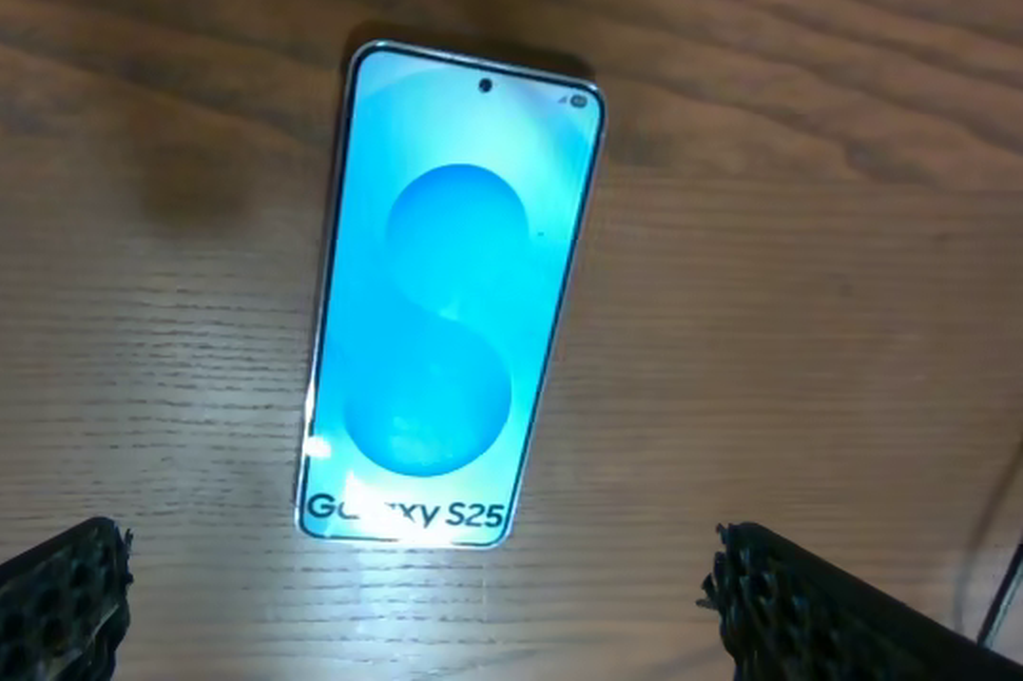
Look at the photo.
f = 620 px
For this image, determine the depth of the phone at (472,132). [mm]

Roughly 162 mm.

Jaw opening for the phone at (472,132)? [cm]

Roughly 6.8 cm.

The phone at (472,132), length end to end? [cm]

Roughly 14.4 cm.

